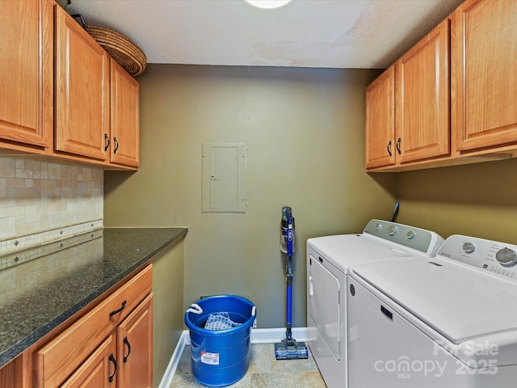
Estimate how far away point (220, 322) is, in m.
1.707
